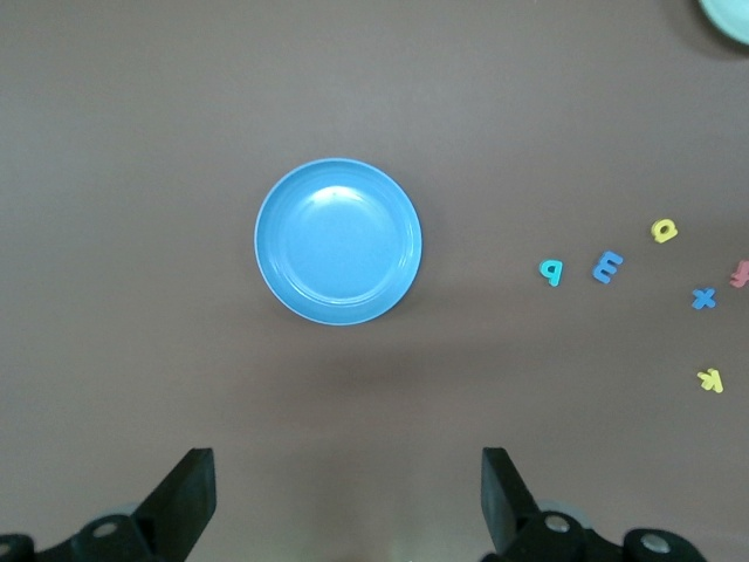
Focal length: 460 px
How far ahead, along the approach direction, is the blue plate located at <336, 227> from the gripper fingers, in inches? Tell me briefly.
Approximately 15.6 in.
In this wrist-cam shot, is the blue plate located at <336, 227> right of the fingers? (yes/no)
no
Looking at the wrist feed, should the fingers be moved up or down to point at the blue plate located at <336, 227>? Tell me briefly.
In the picture, up.
